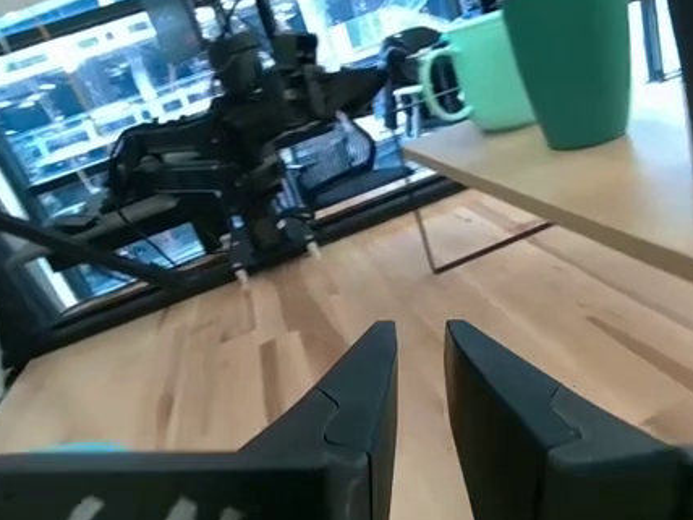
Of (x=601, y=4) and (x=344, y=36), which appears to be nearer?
(x=601, y=4)

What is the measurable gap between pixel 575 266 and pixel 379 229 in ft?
1.085

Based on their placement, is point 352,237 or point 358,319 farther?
point 352,237

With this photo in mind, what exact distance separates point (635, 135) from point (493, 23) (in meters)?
0.147

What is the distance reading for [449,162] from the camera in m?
0.417

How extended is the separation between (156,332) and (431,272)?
36.6 cm

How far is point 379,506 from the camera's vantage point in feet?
0.230

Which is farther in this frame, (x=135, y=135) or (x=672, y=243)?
(x=135, y=135)

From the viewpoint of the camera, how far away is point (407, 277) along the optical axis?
0.595 metres

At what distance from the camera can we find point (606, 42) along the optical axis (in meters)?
0.305

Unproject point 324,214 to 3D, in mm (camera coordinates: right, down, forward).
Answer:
(-35, -76, 879)

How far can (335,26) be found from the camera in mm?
3693

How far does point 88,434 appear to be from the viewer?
51.1cm

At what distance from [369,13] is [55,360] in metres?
3.569

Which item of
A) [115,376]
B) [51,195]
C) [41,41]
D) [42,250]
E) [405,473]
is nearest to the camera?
[405,473]

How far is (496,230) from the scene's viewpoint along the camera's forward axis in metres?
0.632

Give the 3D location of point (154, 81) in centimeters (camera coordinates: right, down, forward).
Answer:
(-130.4, -121.8, 362.8)

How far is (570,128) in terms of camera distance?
1.111 ft

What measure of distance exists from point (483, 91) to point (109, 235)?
0.973 m

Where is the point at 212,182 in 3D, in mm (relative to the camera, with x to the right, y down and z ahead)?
(-184, -108, 738)

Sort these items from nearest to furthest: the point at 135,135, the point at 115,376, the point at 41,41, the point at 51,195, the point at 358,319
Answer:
1. the point at 358,319
2. the point at 115,376
3. the point at 135,135
4. the point at 41,41
5. the point at 51,195

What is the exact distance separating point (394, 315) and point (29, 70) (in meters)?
3.839

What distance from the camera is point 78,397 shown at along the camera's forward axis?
1.949ft
